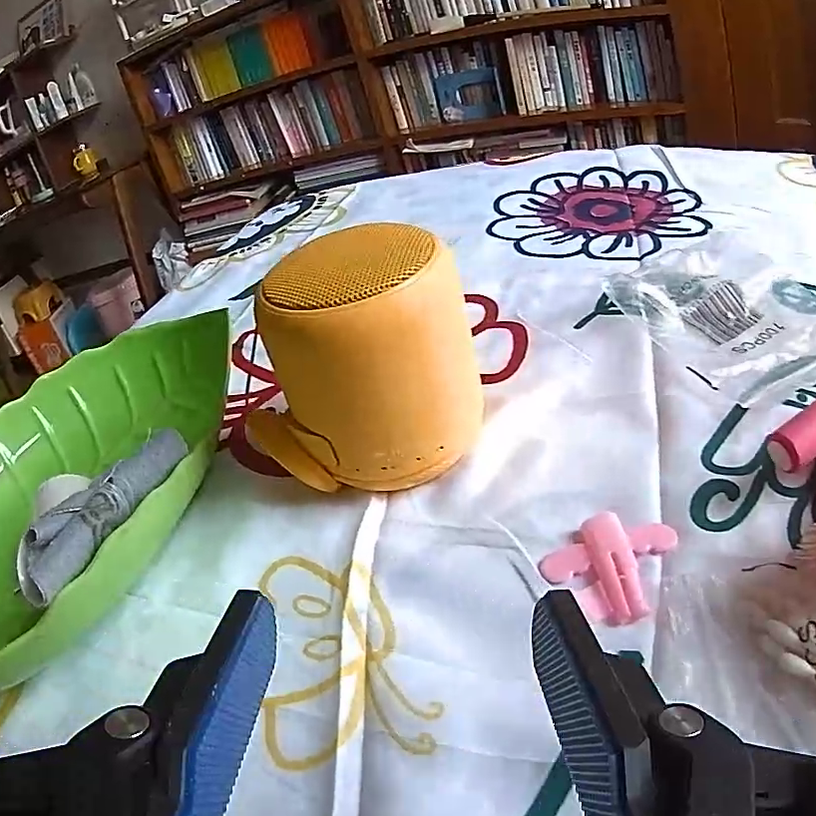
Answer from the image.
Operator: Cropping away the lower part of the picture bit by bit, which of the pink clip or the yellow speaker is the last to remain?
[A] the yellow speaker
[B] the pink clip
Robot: [A]
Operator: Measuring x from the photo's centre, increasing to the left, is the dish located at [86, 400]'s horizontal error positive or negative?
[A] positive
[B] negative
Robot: [A]
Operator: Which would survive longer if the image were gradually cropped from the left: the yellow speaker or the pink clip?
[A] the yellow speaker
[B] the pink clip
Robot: [B]
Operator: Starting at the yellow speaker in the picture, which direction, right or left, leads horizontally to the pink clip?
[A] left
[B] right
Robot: [B]
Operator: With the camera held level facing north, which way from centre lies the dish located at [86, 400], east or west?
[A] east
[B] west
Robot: [B]
